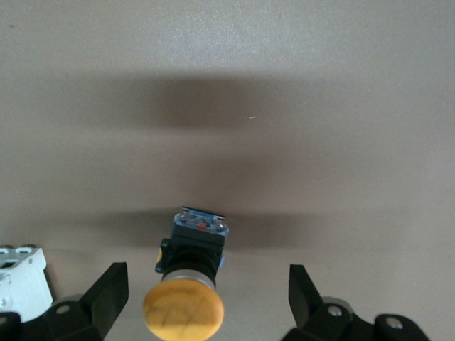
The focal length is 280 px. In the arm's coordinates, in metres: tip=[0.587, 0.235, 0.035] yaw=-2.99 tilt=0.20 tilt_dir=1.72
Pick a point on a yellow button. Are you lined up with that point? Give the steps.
Yellow button: at (183, 307)
Spot straight below the gripper: (211, 271)
Gap right in the image ≈ -0.011 m
Gap up in the image ≈ 0.008 m, after correcting for the viewing angle (in raw pixels, the point is below the landing spot)
Image right, in the arm's axes = (cos(yaw), sin(yaw)) = (cos(-2.99), sin(-2.99)) = (-0.989, -0.151)
Image up, in the arm's axes = (-sin(yaw), cos(yaw)) = (0.151, -0.989)
Move = gap right * image right + gap up * image up = -0.011 * (-0.989, -0.151) + 0.008 * (0.151, -0.989) = (0.012, -0.006) m
Target = tip + move = (0.587, 0.235) + (0.012, -0.006) = (0.599, 0.229) m
Length of the move = sqrt(0.012^2 + (-0.006)^2) = 0.013 m
Lined up (within 0.02 m)? 0.013 < 0.02, so yes
